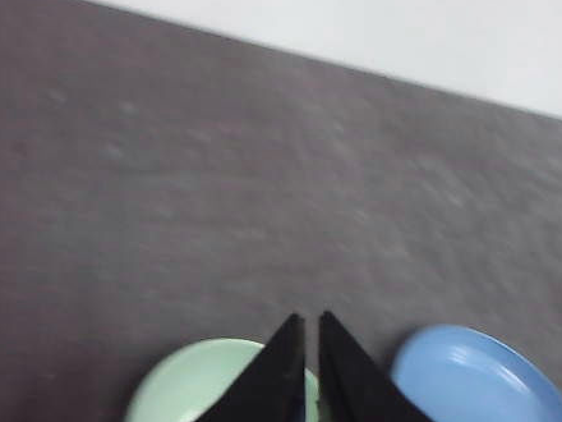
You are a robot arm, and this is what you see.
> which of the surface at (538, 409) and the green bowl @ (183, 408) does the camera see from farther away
The surface at (538, 409).
